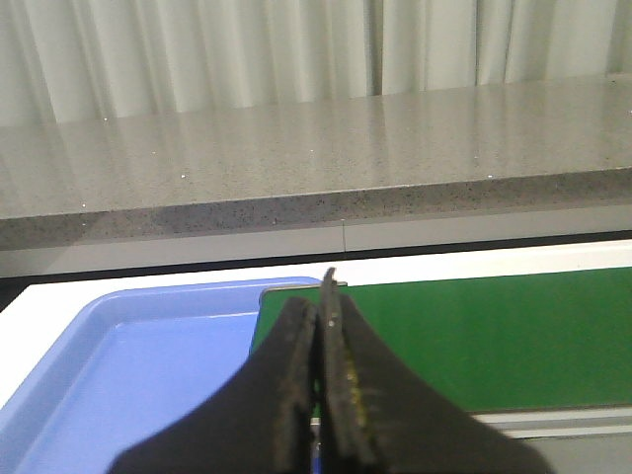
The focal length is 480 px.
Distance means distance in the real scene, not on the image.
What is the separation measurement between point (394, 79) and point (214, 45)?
41.9 centimetres

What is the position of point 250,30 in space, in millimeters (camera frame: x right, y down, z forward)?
(-148, -411, 1081)

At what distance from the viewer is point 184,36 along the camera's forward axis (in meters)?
1.087

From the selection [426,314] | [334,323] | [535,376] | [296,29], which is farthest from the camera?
[296,29]

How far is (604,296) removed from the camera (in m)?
0.384

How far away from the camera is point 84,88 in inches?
45.43

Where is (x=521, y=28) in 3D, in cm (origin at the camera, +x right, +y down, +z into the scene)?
(45.0, -41.0, 107.1)

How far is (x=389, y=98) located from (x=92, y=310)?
0.812m

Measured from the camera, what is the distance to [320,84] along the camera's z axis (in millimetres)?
1138

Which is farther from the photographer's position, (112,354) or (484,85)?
(484,85)

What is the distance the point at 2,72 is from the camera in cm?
113.5

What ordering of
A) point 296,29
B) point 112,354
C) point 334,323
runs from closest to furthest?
point 334,323
point 112,354
point 296,29

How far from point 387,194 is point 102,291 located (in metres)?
0.366

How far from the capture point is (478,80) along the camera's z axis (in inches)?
44.42

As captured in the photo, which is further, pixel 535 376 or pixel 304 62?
pixel 304 62

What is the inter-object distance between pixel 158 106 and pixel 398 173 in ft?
2.487

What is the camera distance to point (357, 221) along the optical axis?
0.600 m

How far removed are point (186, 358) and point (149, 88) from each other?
862 millimetres

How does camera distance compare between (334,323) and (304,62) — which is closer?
(334,323)

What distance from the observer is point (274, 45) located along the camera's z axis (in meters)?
1.114

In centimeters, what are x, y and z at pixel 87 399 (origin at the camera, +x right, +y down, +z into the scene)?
(-20.0, 16.1, 42.6)

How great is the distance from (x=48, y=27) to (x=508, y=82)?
1.038 meters

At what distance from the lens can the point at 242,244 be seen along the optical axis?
617mm
